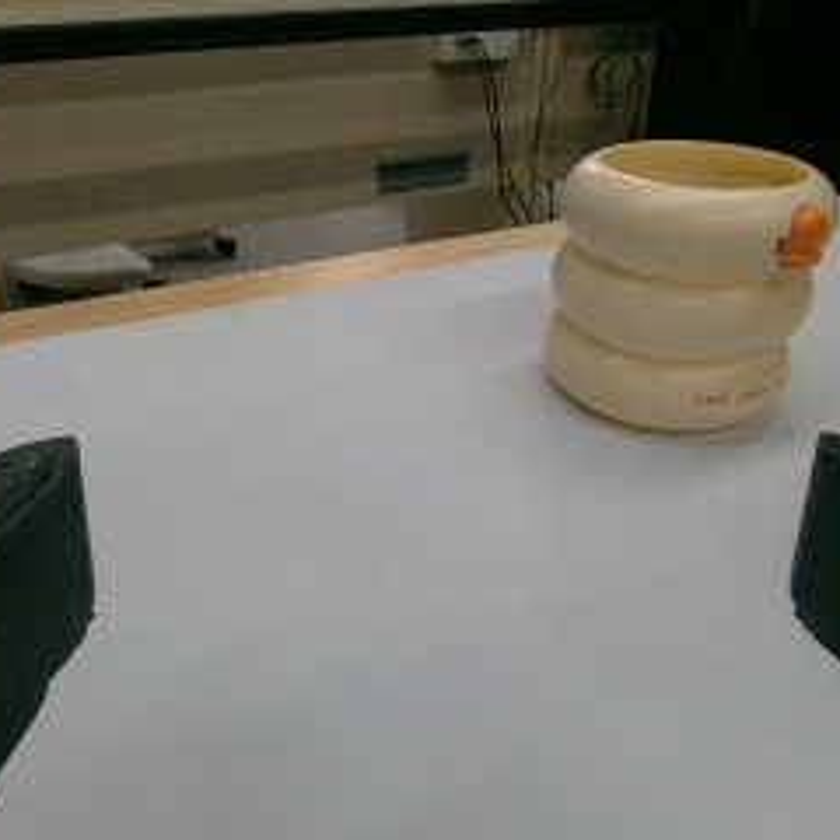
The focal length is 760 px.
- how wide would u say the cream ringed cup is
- The width of the cream ringed cup is 9.5 centimetres.
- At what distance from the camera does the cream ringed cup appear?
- The distance from the camera to the cream ringed cup is 27.8 centimetres.
